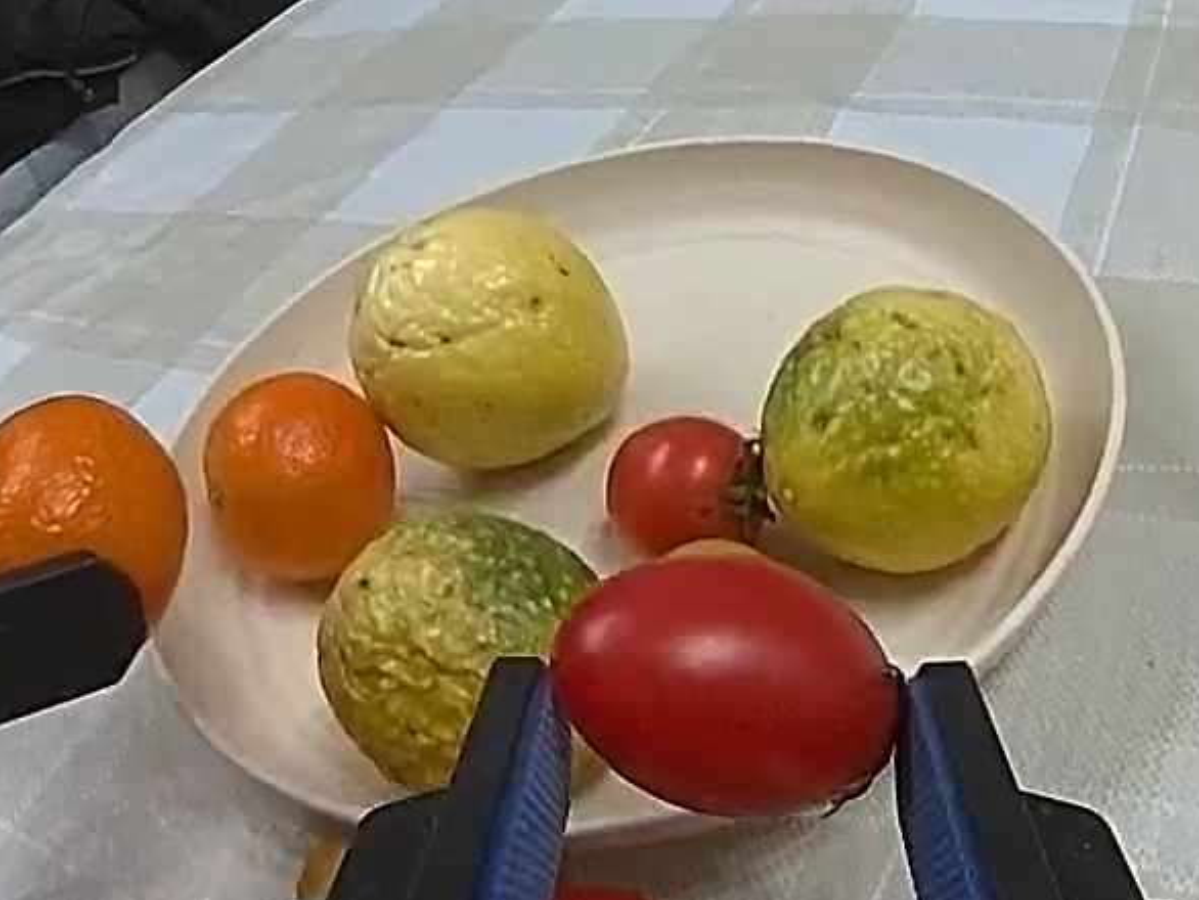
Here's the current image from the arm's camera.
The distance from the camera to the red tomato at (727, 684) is 10.6 cm.
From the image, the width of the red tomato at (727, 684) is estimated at 2.9 cm.
